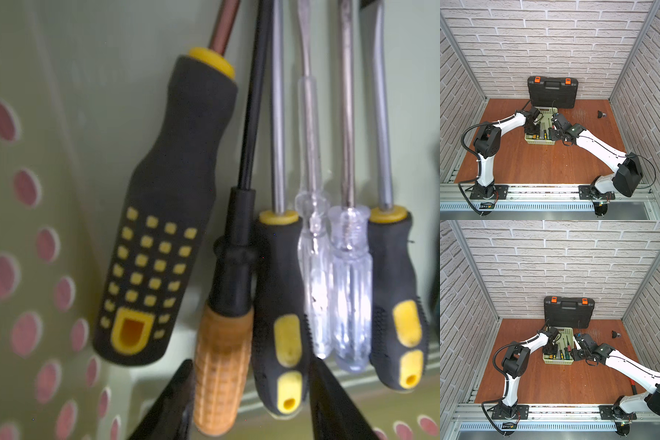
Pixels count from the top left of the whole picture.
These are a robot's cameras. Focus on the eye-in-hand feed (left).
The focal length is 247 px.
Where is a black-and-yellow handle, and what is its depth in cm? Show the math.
Location: (283, 343)
Endpoints: (279, 417), (285, 213)
Span in the image = √((285 - 279)² + (417 - 213)²) = 204 px
True span ≈ 7.8 cm
Depth = focal length · true span / span in the image = 247 · 7.8 / 204 = 9.4 cm
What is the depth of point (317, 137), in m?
0.092
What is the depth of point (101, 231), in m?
0.091
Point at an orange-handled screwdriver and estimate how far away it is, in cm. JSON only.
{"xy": [220, 365], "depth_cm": 9.2}
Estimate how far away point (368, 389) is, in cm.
14.3
